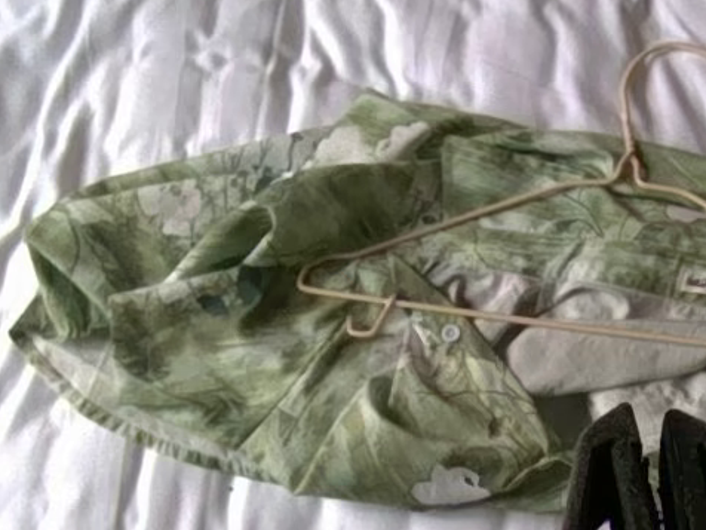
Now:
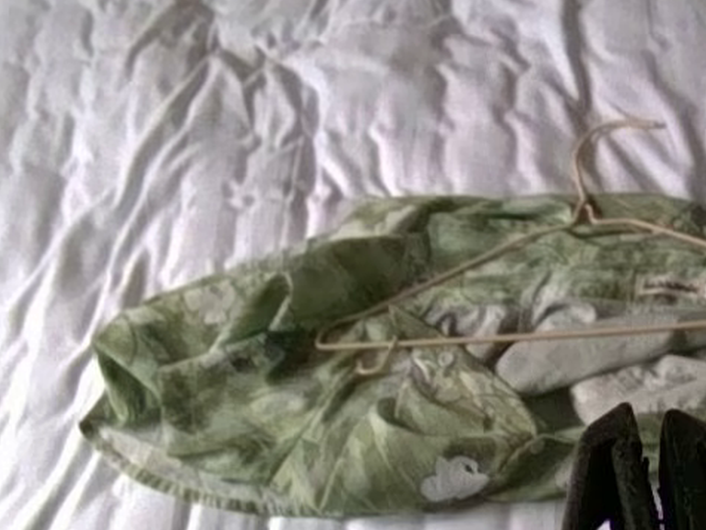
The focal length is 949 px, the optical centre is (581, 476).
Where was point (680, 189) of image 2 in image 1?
out of view
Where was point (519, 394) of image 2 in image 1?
[532, 396]
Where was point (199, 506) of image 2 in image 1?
[153, 453]
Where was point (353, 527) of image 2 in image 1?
[329, 506]
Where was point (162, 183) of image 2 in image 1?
[108, 16]
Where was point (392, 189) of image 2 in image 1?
[398, 80]
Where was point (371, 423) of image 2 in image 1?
[361, 411]
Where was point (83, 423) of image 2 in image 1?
[14, 330]
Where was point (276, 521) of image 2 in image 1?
[242, 483]
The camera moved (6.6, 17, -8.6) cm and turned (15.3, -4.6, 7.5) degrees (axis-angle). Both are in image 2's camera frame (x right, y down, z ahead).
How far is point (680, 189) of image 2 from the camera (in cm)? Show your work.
Same point in image 1: out of view, so can't triangulate
Estimated depth ≈ 76.1 cm
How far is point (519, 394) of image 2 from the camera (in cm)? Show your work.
Same point in image 1: (532, 396)
Lens distortion: small
With the camera's turn undone = (532, 396) rotated by (-15.3, 4.6, -7.5) degrees = (615, 653)
Shift in y = 653 − 394 = 259 px
Pixels from centre = 653 − 476 = 177 px
Depth = (focal length × move down − pixels from centre × move ahead) / shift = (949 × 17 − 177 × (-8.6)) / 259 = (16133 − (-1522.2)) / 259 = 17655.2 / 259 = 68.2 cm
